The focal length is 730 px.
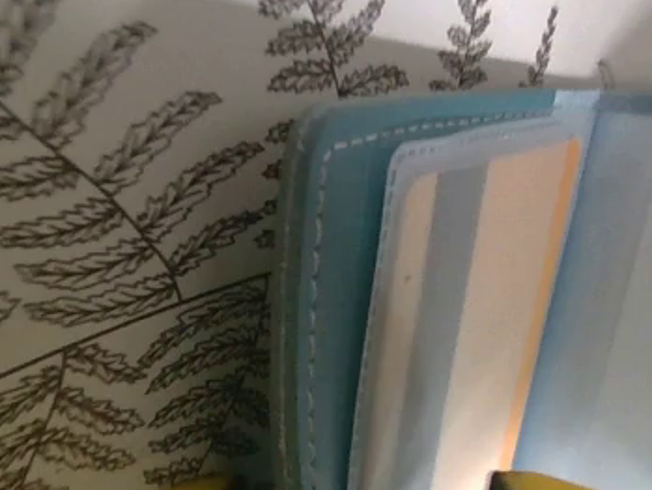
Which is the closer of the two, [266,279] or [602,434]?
[266,279]

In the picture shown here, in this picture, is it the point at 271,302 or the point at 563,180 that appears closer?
the point at 271,302

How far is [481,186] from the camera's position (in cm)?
9.3

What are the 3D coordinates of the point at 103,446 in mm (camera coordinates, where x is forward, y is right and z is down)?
(78, -24, 21)

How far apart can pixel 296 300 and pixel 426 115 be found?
26 millimetres

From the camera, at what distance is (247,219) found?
3.20 inches

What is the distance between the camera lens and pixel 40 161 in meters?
0.064

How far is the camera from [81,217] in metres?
0.068

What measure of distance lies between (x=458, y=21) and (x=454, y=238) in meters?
0.028

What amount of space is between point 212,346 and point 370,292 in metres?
0.020

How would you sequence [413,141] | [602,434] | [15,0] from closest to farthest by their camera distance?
1. [15,0]
2. [413,141]
3. [602,434]

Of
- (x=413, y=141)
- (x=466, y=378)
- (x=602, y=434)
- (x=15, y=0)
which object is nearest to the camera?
(x=15, y=0)

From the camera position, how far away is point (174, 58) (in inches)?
2.71

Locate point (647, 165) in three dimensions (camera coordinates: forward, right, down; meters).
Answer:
(0.118, 0.053, -0.013)

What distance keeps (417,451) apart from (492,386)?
2.2 centimetres

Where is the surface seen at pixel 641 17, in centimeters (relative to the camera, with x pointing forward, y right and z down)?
(12.6, 5.6, -4.0)

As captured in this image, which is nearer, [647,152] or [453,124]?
[453,124]

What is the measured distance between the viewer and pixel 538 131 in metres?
0.105

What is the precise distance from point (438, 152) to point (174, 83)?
30 mm

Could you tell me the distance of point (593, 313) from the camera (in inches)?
5.01

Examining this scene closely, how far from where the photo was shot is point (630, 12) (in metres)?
0.123

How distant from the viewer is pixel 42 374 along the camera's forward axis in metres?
0.071

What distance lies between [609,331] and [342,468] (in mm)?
64
